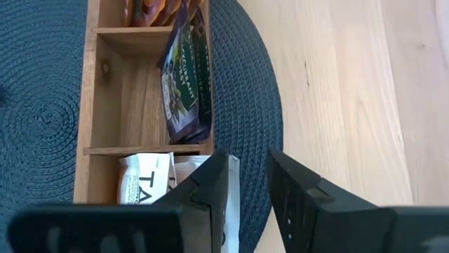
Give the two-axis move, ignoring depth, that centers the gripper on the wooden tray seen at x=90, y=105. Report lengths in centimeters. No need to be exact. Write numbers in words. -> Left nine centimetres, then up two centimetres.
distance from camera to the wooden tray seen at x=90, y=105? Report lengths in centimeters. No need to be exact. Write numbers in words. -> Fourteen centimetres.
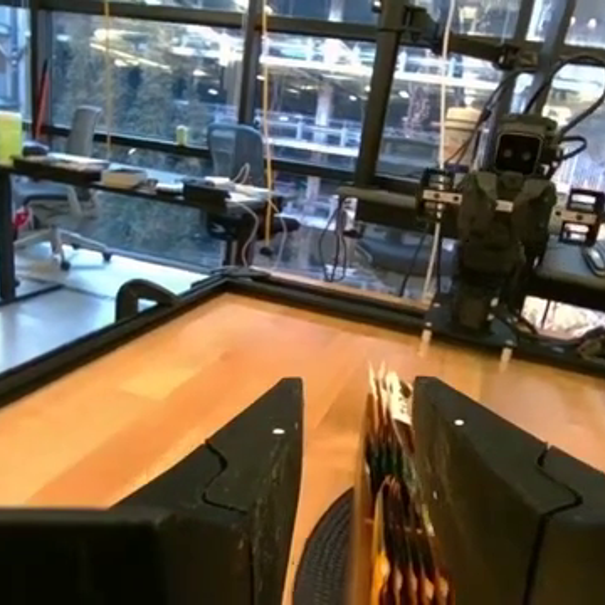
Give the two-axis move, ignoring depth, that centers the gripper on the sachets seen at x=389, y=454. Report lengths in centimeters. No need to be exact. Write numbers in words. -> Right three centimetres, then down twelve centimetres.
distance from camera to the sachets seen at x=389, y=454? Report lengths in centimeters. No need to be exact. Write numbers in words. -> Thirty centimetres.
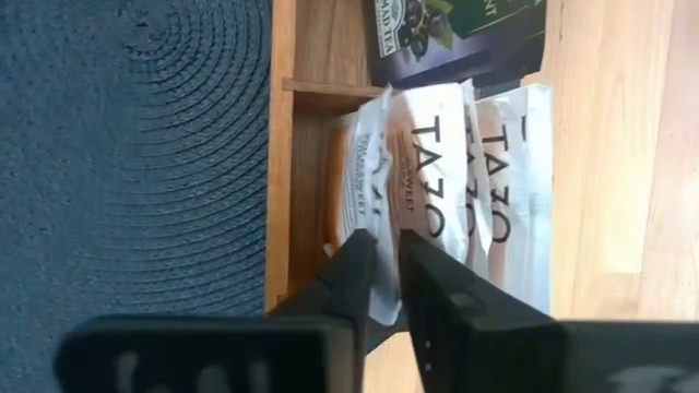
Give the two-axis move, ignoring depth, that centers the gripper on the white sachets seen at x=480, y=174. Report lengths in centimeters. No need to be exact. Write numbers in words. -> Right three centimetres, then up two centimetres.
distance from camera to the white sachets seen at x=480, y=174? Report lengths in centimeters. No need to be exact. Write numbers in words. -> Eleven centimetres.
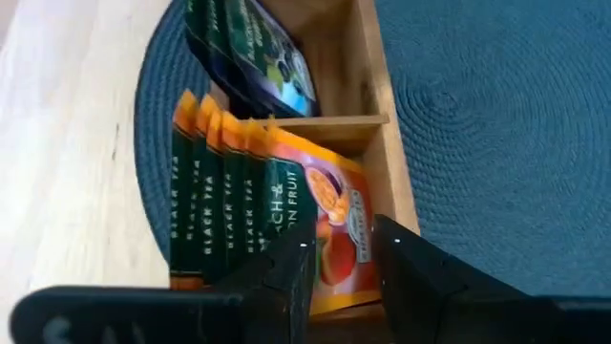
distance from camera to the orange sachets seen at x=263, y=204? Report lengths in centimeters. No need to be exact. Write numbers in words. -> Ten centimetres.
